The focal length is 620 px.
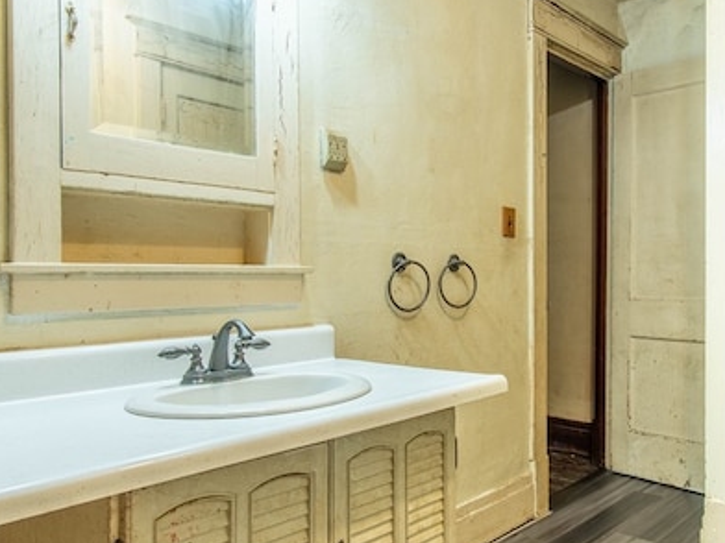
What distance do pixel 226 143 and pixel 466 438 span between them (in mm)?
1251

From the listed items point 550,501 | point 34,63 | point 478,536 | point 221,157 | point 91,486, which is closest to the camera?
point 91,486

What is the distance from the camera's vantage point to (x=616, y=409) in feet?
9.47

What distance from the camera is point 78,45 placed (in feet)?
4.43

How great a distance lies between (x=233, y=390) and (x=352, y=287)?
0.55 metres

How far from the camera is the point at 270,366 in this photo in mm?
1553

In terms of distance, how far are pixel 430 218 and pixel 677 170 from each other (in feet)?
4.64

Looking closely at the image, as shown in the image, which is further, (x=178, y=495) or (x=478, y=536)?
(x=478, y=536)

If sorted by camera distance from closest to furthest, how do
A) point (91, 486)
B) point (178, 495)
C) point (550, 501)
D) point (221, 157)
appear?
1. point (91, 486)
2. point (178, 495)
3. point (221, 157)
4. point (550, 501)

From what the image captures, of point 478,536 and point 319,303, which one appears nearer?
point 319,303

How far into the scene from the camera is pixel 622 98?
9.55 ft

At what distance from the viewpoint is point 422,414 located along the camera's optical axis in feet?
3.84

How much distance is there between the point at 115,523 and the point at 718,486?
1839mm

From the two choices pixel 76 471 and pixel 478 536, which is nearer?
pixel 76 471

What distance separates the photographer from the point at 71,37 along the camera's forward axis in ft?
4.41

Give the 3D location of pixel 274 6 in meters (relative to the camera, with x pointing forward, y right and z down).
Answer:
(1.64, -0.21, -0.66)

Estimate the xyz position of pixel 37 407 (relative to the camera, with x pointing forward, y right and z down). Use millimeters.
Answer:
(1182, -567, 245)

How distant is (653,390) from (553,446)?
2.58 feet

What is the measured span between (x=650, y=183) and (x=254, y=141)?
2.00m

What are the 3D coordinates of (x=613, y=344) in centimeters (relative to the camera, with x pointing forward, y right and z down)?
(291, 123, 36)

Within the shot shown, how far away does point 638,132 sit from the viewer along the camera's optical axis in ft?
9.33

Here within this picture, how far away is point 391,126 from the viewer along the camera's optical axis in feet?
6.33

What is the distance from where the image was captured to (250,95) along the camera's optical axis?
161 centimetres
